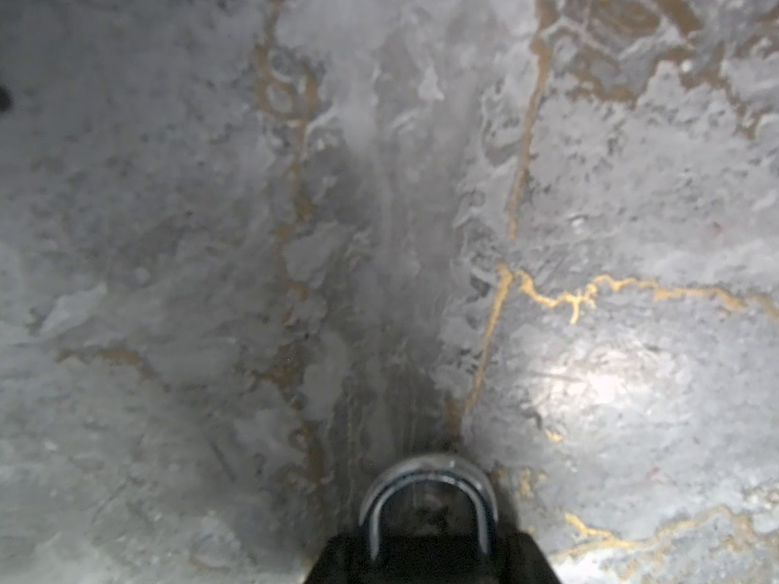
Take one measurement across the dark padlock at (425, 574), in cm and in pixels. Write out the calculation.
Actual size ≈ 2.8 cm
Opposite edges: (353, 581), (498, 569)
Size in pixels = √((498 − 353)² + (581 − 569)²) = 145 px
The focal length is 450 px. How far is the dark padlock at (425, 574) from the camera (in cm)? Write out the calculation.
Distance from the camera = focal length × actual size ÷ size in pixels = 450 × 2.8 ÷ 145 = 8.7 cm
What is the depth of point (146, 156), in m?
0.07
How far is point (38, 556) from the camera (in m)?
0.09
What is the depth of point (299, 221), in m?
0.08
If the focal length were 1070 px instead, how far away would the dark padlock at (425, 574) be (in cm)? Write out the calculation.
Distance from the camera = focal length × actual size ÷ size in pixels = 1070 × 2.8 ÷ 145 = 20.7 cm
